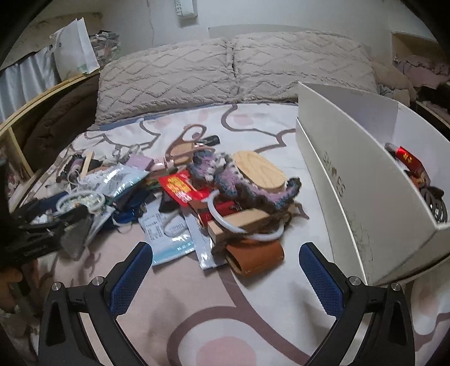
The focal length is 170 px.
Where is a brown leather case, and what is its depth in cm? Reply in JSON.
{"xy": [249, 257], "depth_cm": 13.4}
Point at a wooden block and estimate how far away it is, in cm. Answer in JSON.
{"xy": [256, 168], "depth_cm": 21.8}
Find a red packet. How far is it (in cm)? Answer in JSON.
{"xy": [177, 184], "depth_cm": 21.0}
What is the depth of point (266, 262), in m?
0.135
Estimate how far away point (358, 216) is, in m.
0.106
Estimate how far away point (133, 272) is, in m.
0.077
